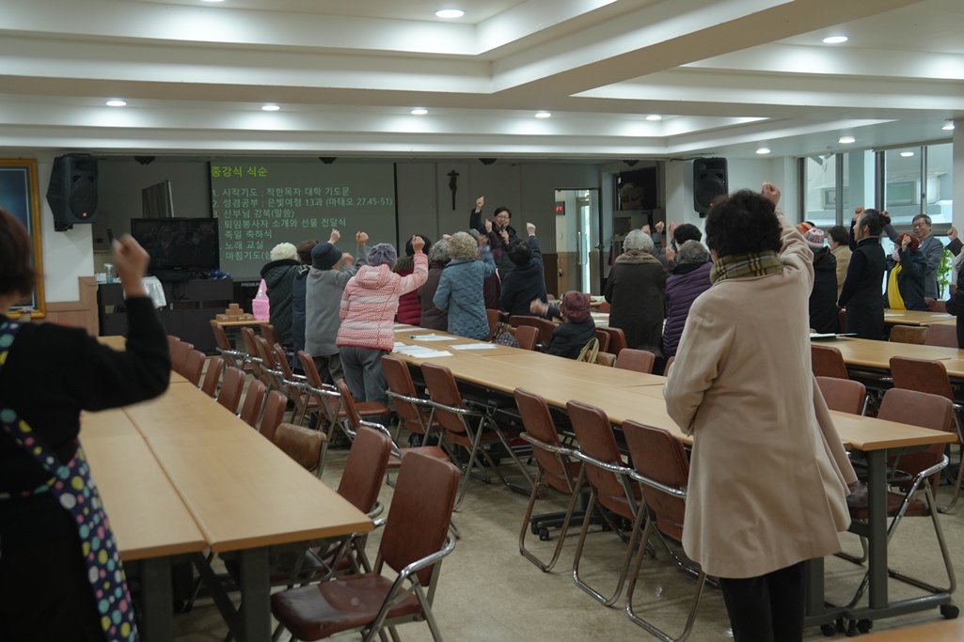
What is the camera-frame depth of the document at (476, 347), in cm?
787.0
